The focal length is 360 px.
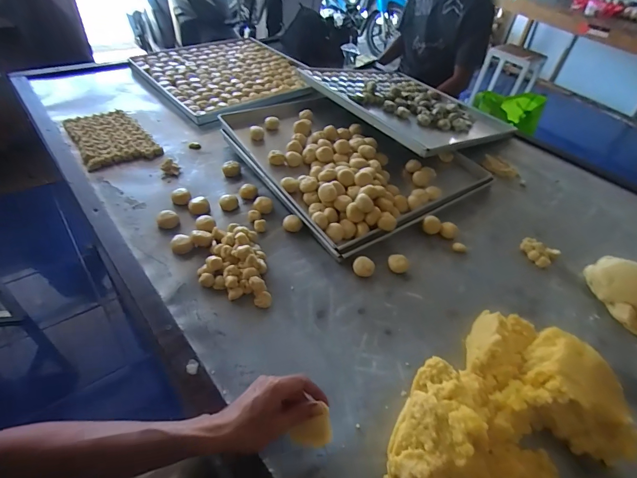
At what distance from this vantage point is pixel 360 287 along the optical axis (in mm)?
649

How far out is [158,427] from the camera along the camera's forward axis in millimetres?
390

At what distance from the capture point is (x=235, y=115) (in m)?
0.94

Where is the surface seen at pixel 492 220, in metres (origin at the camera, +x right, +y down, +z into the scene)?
(0.396, -0.042, 0.828)

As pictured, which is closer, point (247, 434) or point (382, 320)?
point (247, 434)

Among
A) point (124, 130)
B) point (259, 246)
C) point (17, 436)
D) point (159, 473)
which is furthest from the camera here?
point (124, 130)

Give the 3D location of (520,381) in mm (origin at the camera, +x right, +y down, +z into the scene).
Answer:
(273, 193, 491)

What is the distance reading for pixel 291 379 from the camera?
1.424 ft

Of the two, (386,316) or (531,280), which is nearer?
(386,316)

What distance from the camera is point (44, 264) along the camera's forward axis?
5.160 ft

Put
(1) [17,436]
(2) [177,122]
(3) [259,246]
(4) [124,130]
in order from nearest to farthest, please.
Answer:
(1) [17,436] → (3) [259,246] → (4) [124,130] → (2) [177,122]

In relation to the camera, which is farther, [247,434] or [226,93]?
[226,93]

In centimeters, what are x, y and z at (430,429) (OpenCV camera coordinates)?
(12.7, 21.7, 41.4)

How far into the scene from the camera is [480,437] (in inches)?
16.53

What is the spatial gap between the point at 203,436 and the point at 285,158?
0.60 meters

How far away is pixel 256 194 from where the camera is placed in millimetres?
789

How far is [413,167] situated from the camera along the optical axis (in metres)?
0.90

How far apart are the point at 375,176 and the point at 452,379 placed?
0.46 meters

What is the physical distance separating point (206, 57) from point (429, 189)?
0.92 metres

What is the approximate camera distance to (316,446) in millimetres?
444

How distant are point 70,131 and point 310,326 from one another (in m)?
0.78

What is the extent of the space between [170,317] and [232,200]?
10.81 inches

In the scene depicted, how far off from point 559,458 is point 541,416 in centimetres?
6.2
